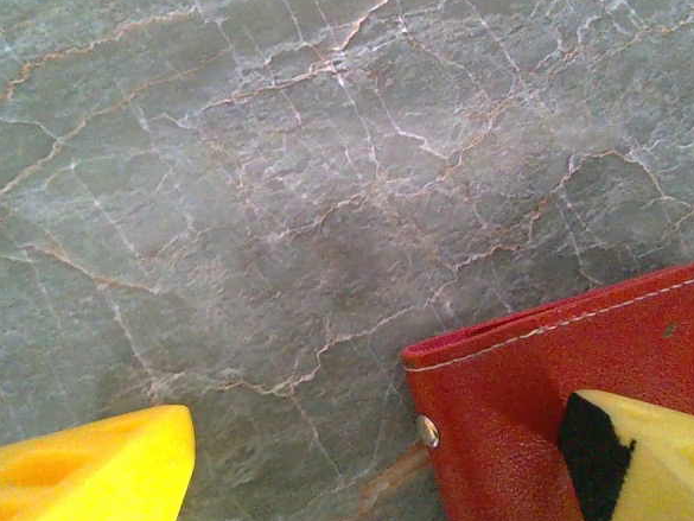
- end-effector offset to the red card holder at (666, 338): 5.9 centimetres to the right, 1.2 centimetres up and 0.9 centimetres forward
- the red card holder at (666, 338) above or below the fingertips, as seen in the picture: above
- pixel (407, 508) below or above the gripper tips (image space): below
